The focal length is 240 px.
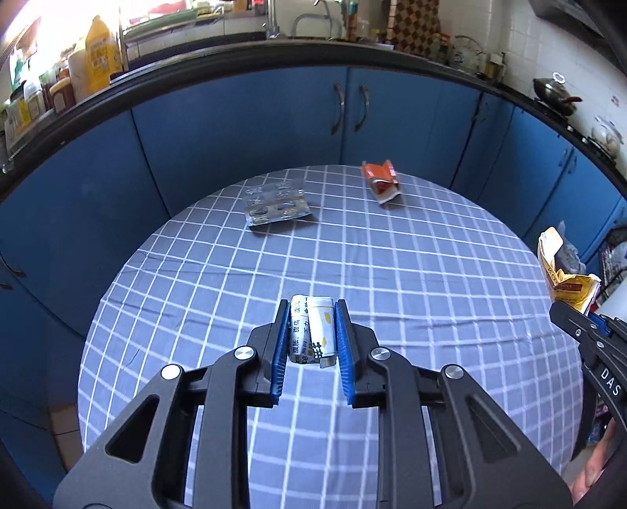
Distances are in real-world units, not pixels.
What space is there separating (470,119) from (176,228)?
1.052m

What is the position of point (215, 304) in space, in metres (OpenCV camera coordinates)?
(-0.085, 0.045, 0.197)

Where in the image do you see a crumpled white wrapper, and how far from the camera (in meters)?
(312, 331), 0.101 meters

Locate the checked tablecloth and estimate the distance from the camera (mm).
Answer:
(392, 282), 217 mm

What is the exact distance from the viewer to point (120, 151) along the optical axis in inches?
9.30

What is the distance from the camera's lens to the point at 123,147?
0.773 ft

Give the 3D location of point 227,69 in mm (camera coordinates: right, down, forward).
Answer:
(-120, -257, 253)

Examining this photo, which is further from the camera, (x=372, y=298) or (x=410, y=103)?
(x=410, y=103)

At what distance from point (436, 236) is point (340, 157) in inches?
12.65

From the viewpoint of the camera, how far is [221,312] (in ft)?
0.629

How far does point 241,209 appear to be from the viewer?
277 millimetres

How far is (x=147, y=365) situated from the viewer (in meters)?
0.153

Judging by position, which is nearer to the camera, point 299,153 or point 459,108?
point 299,153

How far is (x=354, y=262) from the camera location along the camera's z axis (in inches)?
9.11

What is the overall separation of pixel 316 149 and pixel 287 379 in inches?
16.33

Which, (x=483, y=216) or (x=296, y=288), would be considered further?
(x=483, y=216)

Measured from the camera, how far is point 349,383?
0.069 m

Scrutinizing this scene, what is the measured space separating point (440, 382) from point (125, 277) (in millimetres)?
286

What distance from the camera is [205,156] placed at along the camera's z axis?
33.1cm
